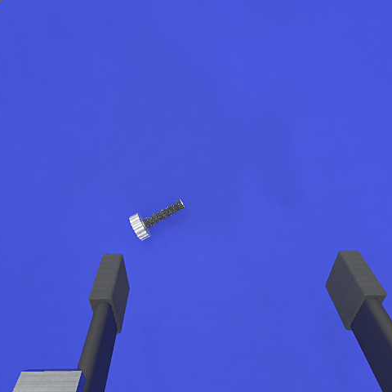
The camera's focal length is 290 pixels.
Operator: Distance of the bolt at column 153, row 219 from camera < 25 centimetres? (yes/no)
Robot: yes
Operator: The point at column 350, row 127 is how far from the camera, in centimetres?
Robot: around 16.4 centimetres
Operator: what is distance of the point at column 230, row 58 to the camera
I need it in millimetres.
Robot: around 178 millimetres
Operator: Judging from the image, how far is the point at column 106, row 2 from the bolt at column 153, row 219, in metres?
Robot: around 0.154 metres
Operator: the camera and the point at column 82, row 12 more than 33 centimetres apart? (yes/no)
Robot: no
